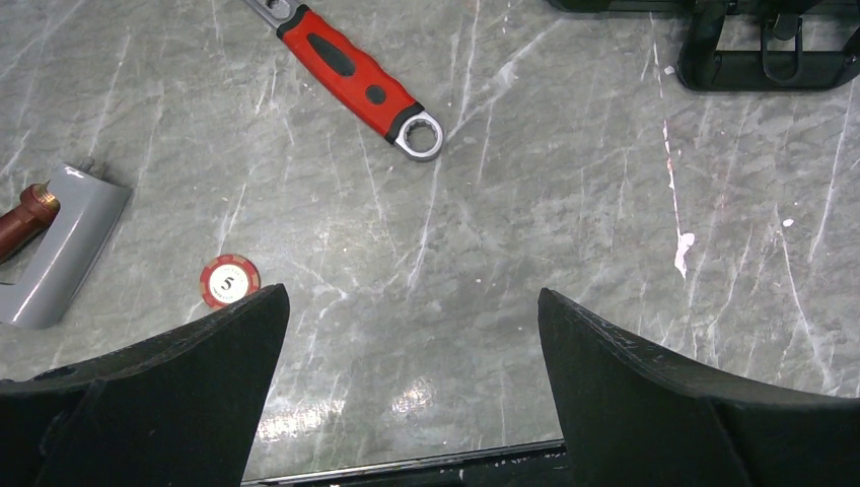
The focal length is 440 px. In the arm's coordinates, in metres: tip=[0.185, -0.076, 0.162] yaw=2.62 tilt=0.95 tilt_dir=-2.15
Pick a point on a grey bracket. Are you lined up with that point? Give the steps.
Grey bracket: pixel (61, 244)
Going straight down, the gripper lands at: (402, 285)
Gap right in the image ≈ -0.216 m
Gap up in the image ≈ 0.024 m
Image right, in the arm's axes = (cos(yaw), sin(yaw)) = (cos(2.62), sin(2.62)) = (-0.867, 0.498)
Image up, in the arm's axes = (-sin(yaw), cos(yaw)) = (-0.498, -0.867)
Move = gap right × image right + gap up × image up = -0.216 × (-0.867, 0.498) + 0.024 × (-0.498, -0.867) = (0.175, -0.128) m
New position = tip + move = (0.185, -0.076) + (0.175, -0.128) = (0.360, -0.204) m
Length of the move = √(0.175² + (-0.128)²) = 0.217 m
Lined up (within 0.02 m)? 0.217 ≥ 0.02, so no
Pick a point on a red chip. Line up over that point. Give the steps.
Red chip: pixel (229, 280)
Going straight down, the gripper lands at: (402, 285)
Gap right in the image ≈ -0.117 m
Gap up in the image ≈ 0.002 m
Image right, in the arm's axes = (cos(yaw), sin(yaw)) = (cos(2.62), sin(2.62)) = (-0.867, 0.498)
Image up, in the arm's axes = (-sin(yaw), cos(yaw)) = (-0.498, -0.867)
Move = gap right × image right + gap up × image up = -0.117 × (-0.867, 0.498) + 0.002 × (-0.498, -0.867) = (0.100, -0.060) m
New position = tip + move = (0.185, -0.076) + (0.100, -0.060) = (0.285, -0.136) m
Length of the move = √(0.100² + (-0.060)²) = 0.117 m
Lined up before moving (within 0.02 m)? 0.117 ≥ 0.02, so no
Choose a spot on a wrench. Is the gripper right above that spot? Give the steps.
Wrench: pixel (350, 69)
Going straight down, the gripper lands at: (402, 285)
Gap right in the image ≈ -0.037 m
Gap up in the image ≈ 0.143 m
Image right, in the arm's axes = (cos(yaw), sin(yaw)) = (cos(2.62), sin(2.62)) = (-0.867, 0.498)
Image up, in the arm's axes = (-sin(yaw), cos(yaw)) = (-0.498, -0.867)
Move = gap right × image right + gap up × image up = -0.037 × (-0.867, 0.498) + 0.143 × (-0.498, -0.867) = (-0.039, -0.142) m
New position = tip + move = (0.185, -0.076) + (-0.039, -0.142) = (0.146, -0.218) m
Length of the move = √((-0.039)² + (-0.142)²) = 0.147 m
Lined up (within 0.02 m)? 0.147 ≥ 0.02, so no
